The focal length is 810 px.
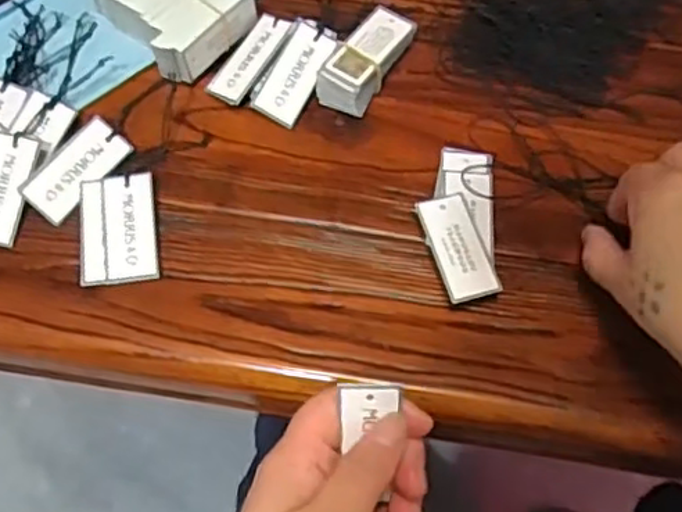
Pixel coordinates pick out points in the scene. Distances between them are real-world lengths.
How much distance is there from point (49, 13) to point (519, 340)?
322mm

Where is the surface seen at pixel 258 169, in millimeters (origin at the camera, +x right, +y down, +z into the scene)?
(-44, -46, 436)

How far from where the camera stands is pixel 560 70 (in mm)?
467

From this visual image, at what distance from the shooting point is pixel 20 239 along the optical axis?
1.355 ft

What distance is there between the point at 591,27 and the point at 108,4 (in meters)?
0.283

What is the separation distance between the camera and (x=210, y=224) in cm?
41.8

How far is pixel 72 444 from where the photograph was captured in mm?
1100

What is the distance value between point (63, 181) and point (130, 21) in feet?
0.355

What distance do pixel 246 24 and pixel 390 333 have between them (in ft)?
0.657

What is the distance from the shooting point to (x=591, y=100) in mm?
459

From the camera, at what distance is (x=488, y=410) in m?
0.375

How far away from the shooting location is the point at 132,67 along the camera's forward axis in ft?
1.501

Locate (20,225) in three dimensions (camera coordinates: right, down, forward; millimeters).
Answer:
(-164, -16, 415)

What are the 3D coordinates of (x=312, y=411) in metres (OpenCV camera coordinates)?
(-0.011, 0.061, 0.319)

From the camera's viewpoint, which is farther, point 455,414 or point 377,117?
point 377,117

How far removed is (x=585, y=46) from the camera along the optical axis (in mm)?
471

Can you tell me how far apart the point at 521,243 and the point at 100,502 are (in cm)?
84.2

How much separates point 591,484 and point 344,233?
0.704 meters

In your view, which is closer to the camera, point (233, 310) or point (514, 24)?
point (233, 310)

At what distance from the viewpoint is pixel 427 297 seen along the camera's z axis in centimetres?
40.0

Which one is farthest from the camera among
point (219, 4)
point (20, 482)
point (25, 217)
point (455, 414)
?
point (20, 482)

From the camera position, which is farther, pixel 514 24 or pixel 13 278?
pixel 514 24

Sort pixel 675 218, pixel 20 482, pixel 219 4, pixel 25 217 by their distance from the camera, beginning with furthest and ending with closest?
pixel 20 482 → pixel 219 4 → pixel 25 217 → pixel 675 218
